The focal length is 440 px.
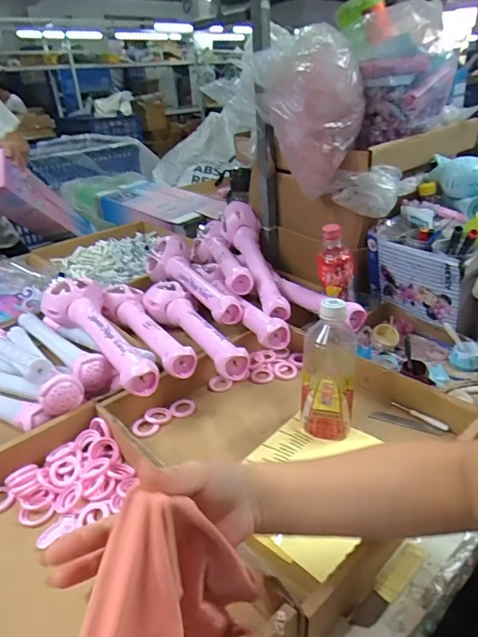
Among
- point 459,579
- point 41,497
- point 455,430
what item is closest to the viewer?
point 459,579

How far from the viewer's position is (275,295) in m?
0.76

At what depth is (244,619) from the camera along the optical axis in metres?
0.39

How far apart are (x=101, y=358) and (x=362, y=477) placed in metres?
0.41

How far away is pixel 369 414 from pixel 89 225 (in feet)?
3.58

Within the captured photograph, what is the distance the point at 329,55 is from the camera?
68.1 cm

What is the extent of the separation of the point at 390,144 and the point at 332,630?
69.4 centimetres

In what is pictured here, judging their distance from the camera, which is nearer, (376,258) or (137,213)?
(376,258)

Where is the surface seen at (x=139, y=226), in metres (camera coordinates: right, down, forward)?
(-0.296, -0.272, 1.311)

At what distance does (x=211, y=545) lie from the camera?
0.30 m

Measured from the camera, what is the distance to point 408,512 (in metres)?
0.37

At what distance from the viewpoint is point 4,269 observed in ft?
3.36

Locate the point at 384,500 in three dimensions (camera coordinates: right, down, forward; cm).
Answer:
(11.9, 14.9, 36.5)

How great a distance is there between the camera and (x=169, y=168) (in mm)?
1949

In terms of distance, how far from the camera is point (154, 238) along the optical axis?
4.196 ft

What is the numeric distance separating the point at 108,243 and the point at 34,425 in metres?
0.73

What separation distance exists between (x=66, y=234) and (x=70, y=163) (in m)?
1.11

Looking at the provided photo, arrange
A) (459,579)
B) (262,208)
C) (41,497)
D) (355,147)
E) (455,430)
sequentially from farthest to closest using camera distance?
(262,208) → (355,147) → (455,430) → (41,497) → (459,579)

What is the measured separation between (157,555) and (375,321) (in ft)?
2.10

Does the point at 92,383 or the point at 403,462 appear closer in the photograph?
the point at 403,462

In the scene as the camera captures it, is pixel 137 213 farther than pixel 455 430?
Yes

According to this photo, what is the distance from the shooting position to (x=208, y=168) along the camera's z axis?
1913 millimetres

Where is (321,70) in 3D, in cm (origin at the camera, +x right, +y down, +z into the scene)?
(12.9, -38.8, 68.3)
